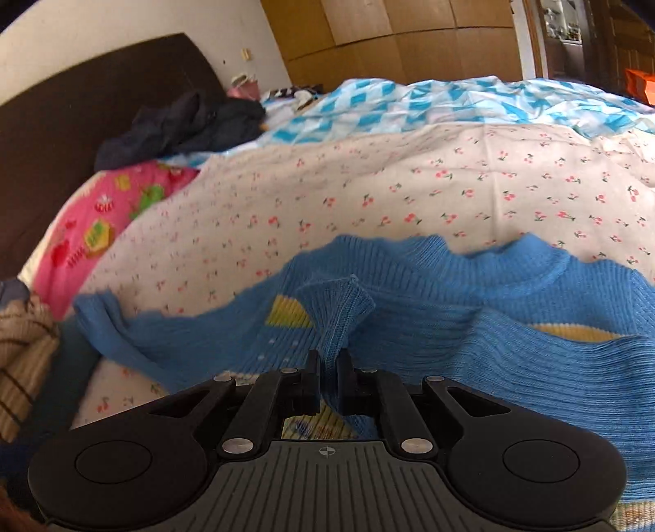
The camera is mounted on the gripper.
How far away from the viewer does the point at 537,375 sit? Reply in plain English.
=> Roughly 0.128 metres from the viewpoint.
How far away from the viewer does the point at 278,346 sit? Reply in plain English.
=> Roughly 0.202 metres from the viewpoint.
How far away from the viewer does the point at 452,93 sit? Reply in plain English.
=> Roughly 0.555 metres from the viewpoint.
How far away from the viewer does the point at 421,39 sit? Reply in plain English.
=> Roughly 1.433 metres from the viewpoint.
